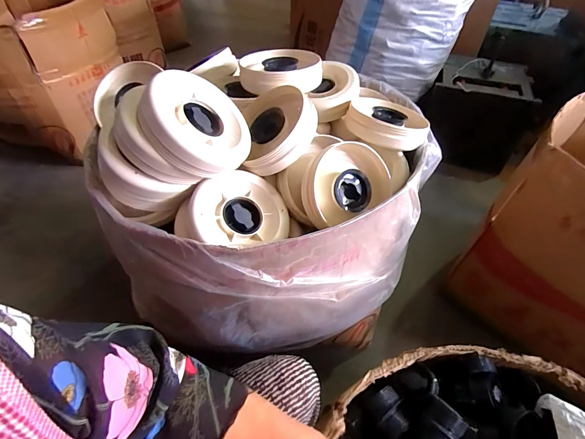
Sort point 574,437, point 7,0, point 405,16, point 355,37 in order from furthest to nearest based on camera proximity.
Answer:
point 7,0 → point 355,37 → point 405,16 → point 574,437

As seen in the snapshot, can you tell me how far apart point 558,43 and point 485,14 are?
353mm

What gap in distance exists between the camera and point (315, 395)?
1.407 feet

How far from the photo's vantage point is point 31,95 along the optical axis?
4.164 feet

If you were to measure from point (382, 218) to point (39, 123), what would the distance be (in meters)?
1.45

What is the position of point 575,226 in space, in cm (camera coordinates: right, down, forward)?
(55.1, 1.5, 62.3)

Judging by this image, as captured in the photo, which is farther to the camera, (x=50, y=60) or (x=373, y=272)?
(x=50, y=60)

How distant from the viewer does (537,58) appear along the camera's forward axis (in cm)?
156.2

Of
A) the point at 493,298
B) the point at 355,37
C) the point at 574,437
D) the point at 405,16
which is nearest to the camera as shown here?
the point at 574,437

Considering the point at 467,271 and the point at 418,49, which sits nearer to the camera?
the point at 467,271

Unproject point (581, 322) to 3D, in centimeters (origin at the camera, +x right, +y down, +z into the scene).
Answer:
(62.8, 22.3, 69.1)

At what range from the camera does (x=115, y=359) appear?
316 millimetres

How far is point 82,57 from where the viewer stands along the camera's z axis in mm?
1309

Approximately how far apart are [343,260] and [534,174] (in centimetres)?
46.5

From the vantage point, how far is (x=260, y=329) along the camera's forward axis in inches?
25.15

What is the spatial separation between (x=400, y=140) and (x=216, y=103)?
1.060ft

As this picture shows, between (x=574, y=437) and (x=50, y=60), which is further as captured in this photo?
(x=50, y=60)

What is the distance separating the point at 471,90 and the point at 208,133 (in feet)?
4.13

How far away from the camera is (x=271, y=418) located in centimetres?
35.7

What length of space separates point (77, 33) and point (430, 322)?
1622 millimetres

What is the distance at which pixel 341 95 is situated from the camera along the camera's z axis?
650 millimetres

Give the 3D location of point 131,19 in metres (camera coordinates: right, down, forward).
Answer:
(-0.835, -1.040, 1.760)

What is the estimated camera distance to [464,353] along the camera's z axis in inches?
22.19
